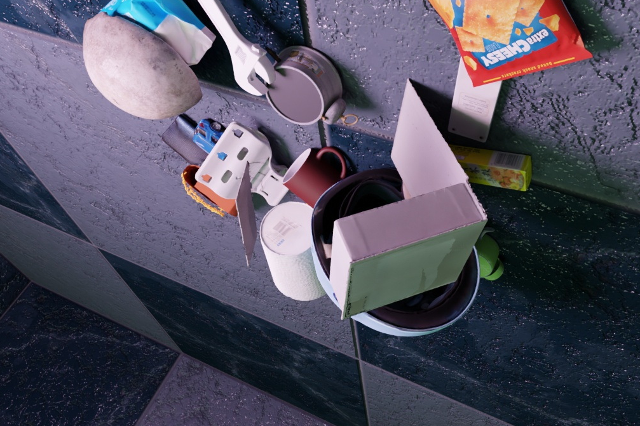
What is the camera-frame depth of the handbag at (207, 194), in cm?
109.7
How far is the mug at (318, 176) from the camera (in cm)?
93.4
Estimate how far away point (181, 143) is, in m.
1.070
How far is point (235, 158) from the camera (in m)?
0.940
